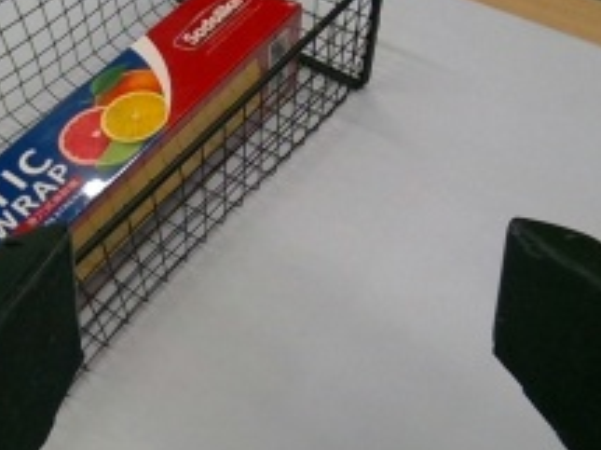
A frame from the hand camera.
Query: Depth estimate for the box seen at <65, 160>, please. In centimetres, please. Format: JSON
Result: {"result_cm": 24.2}
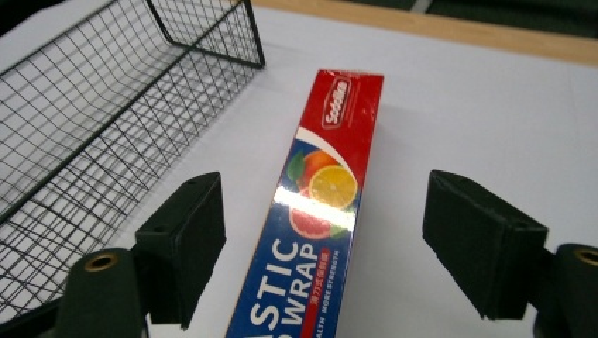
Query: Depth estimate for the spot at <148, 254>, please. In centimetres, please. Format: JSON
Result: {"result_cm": 6.5}
